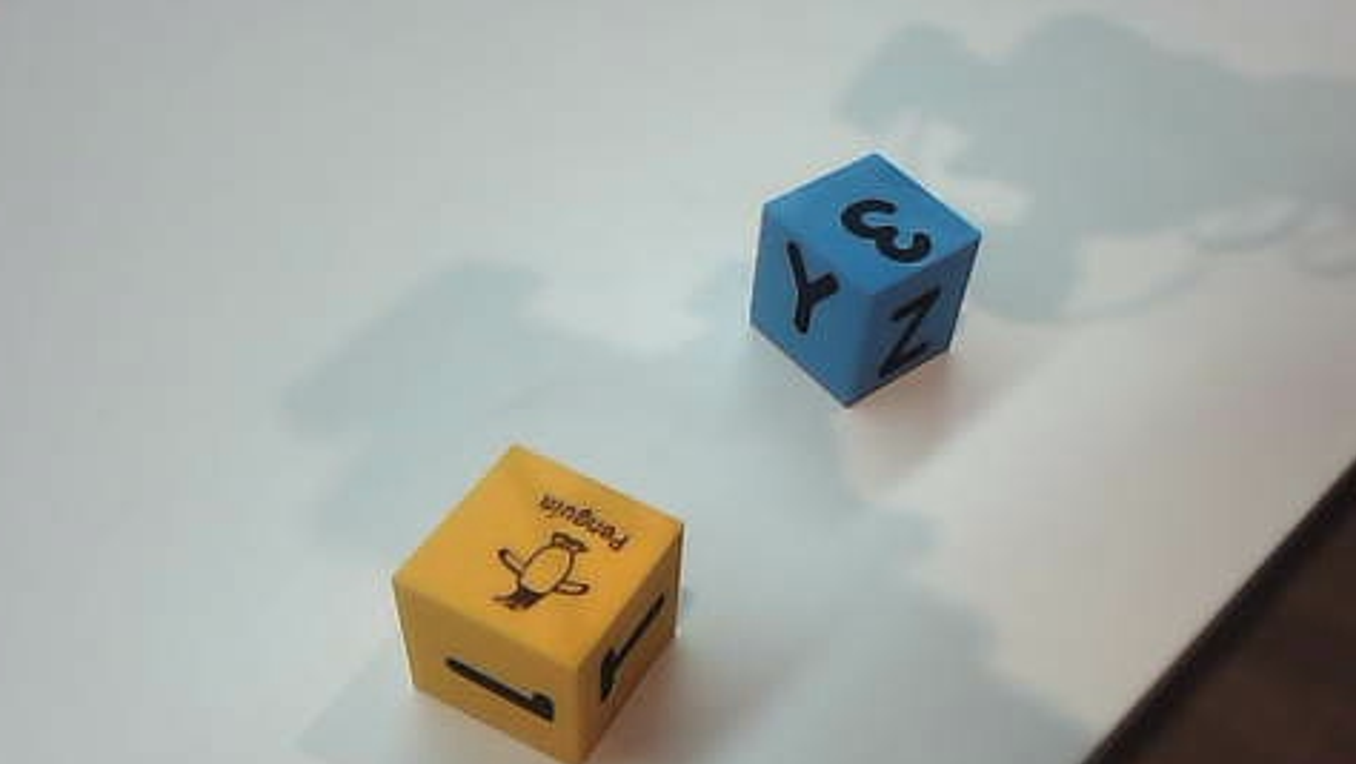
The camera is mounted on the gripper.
width check, the blue block vs 6 centimeters: is it wider
yes

